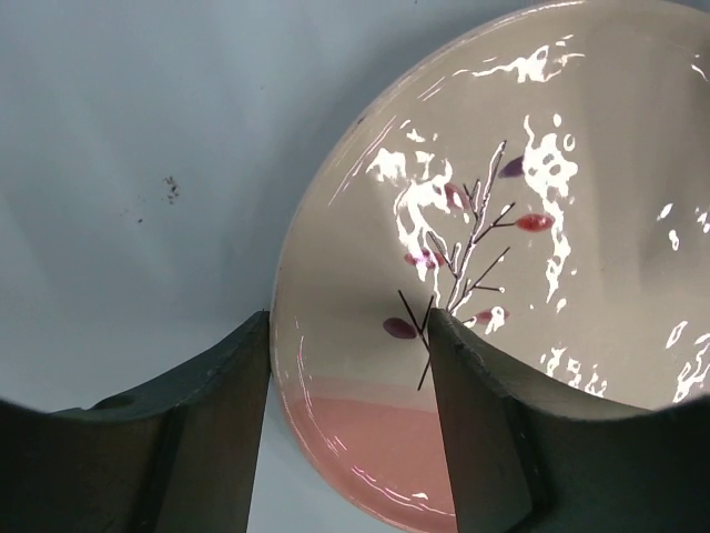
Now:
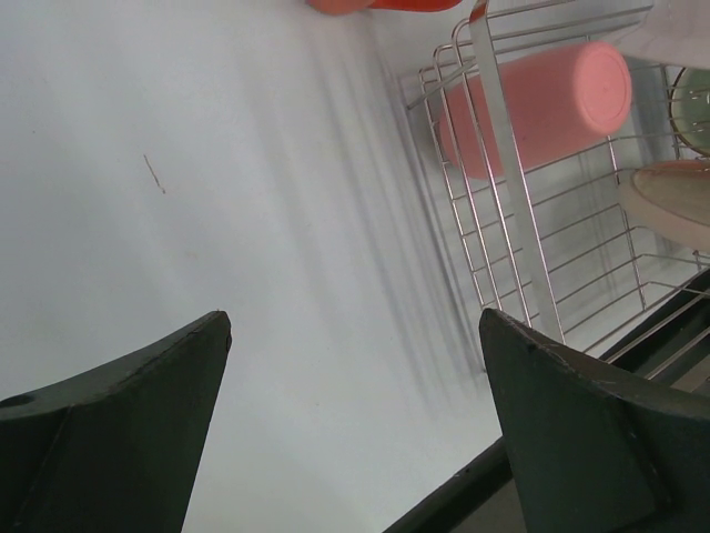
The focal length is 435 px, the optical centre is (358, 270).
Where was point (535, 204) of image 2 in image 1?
out of view
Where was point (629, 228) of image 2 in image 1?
out of view
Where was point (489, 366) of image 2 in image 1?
on the gripper
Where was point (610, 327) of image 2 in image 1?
out of view
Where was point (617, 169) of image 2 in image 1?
out of view
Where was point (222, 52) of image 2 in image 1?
out of view
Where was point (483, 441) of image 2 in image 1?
out of view
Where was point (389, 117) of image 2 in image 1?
out of view
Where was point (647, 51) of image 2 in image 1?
out of view
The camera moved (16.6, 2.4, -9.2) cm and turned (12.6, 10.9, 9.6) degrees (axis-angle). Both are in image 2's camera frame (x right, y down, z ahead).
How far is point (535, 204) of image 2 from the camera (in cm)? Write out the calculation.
Same point in image 1: out of view, so can't triangulate
Depth by eye ≈ 39.1 cm
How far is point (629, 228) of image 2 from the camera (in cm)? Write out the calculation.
Same point in image 1: out of view, so can't triangulate
Depth by eye ≈ 45.7 cm
